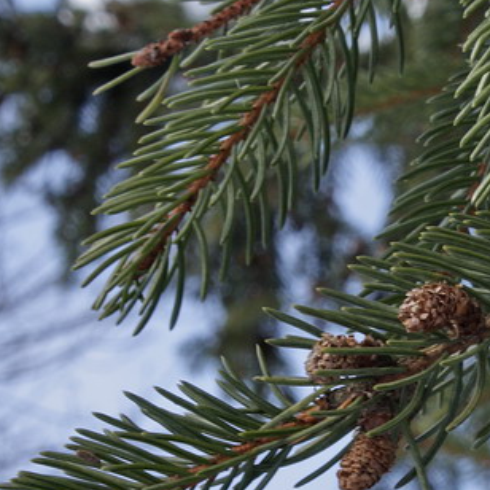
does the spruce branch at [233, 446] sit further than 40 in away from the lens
No.

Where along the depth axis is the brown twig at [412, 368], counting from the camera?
19.0 in.

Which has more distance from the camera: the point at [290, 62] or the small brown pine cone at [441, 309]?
The point at [290, 62].

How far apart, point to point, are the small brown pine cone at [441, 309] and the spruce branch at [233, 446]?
2.7 in.

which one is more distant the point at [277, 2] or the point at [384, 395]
The point at [277, 2].

